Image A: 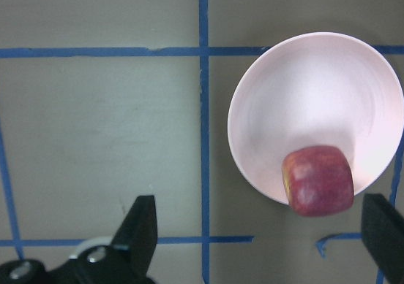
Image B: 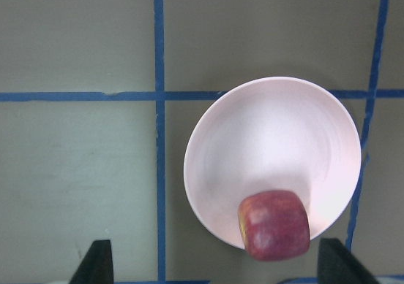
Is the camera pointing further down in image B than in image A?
No
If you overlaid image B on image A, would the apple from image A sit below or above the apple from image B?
Above
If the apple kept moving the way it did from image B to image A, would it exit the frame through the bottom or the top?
The top
